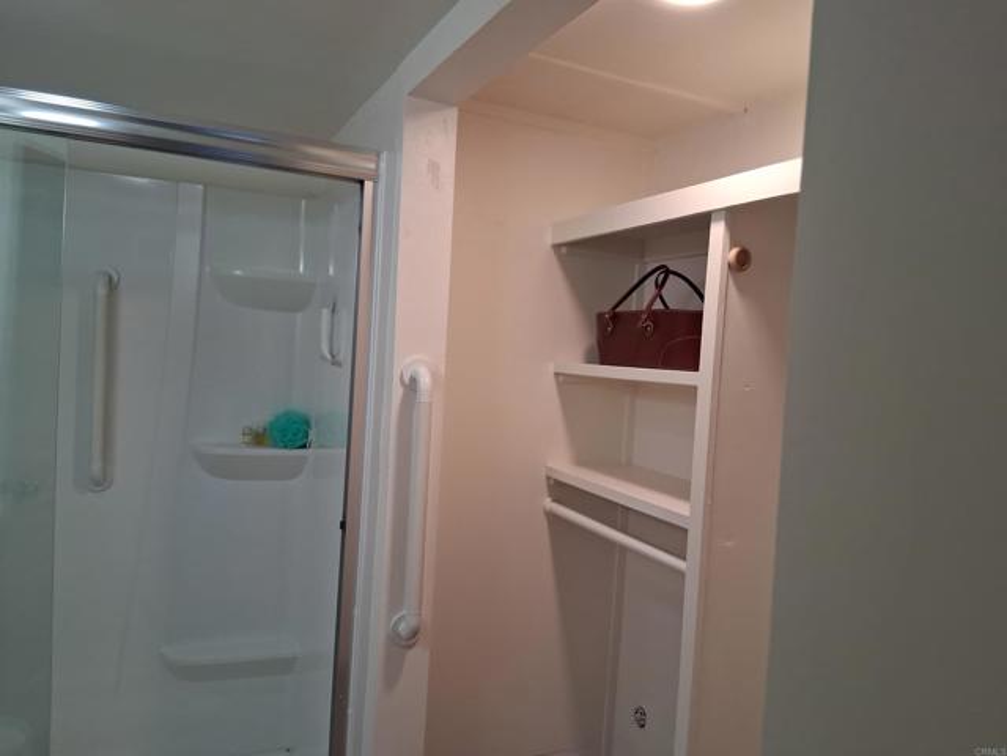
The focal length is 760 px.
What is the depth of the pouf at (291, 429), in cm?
244.4
